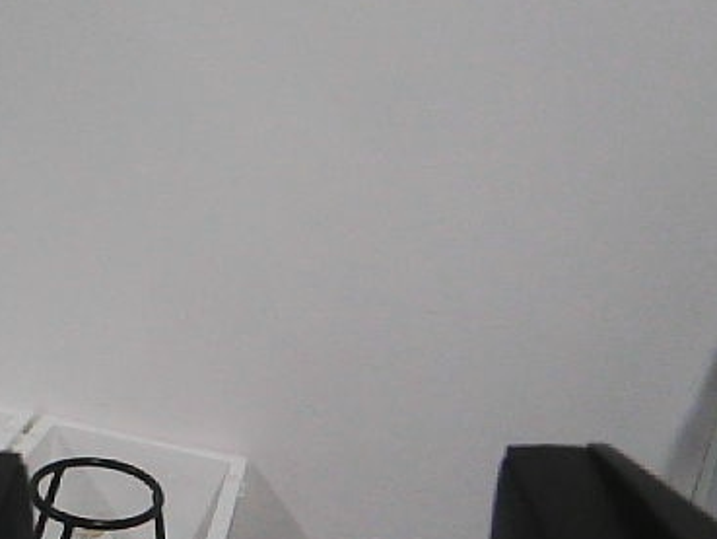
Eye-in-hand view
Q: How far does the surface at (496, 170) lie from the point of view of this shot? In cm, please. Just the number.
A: 65.4
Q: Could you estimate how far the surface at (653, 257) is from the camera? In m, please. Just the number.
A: 0.668
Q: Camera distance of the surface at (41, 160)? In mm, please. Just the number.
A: 651
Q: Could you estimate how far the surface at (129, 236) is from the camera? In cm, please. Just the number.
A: 66.3
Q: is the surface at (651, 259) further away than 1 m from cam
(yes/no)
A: no
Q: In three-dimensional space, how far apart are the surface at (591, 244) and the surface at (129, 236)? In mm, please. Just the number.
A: 315
